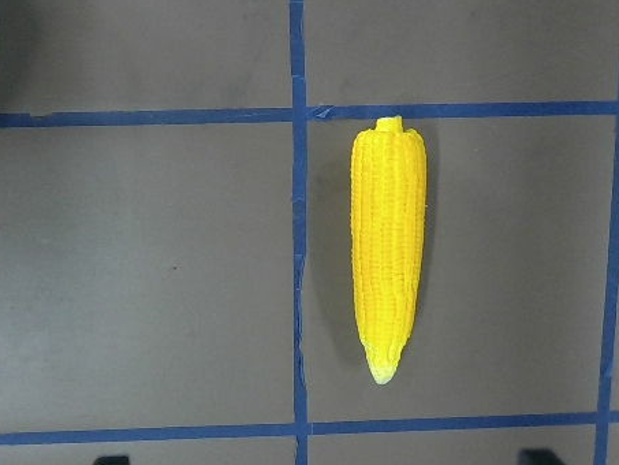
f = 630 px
distance from camera to the point at column 473, row 178?
=> around 475 mm
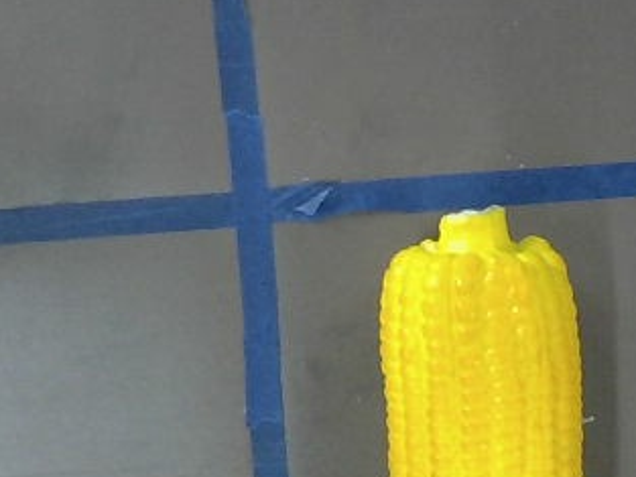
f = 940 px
distance from camera to the point at column 131, row 333?
=> around 272 mm
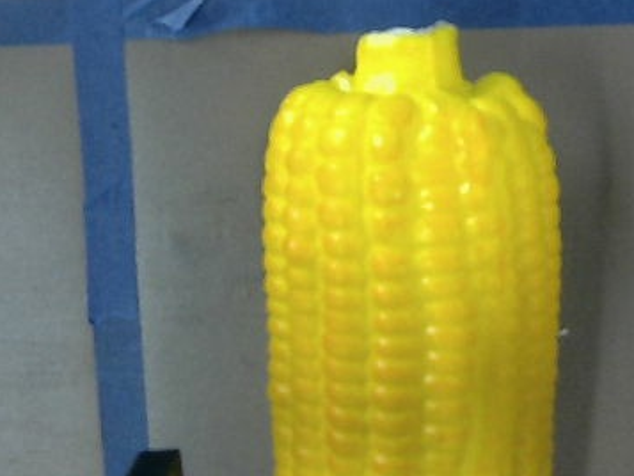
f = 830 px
distance from camera to the point at column 98, row 320?
=> around 177 mm
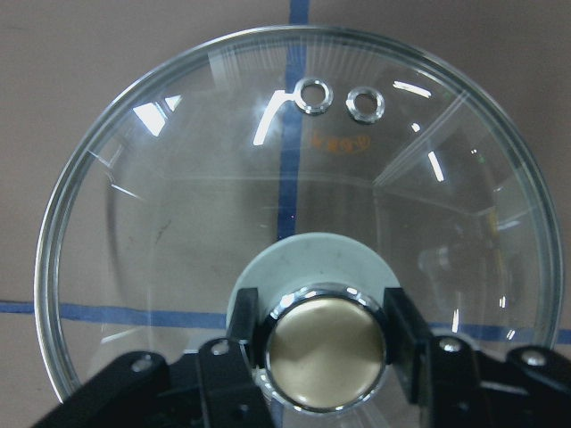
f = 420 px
distance from camera to the point at column 383, row 146?
=> around 231 mm
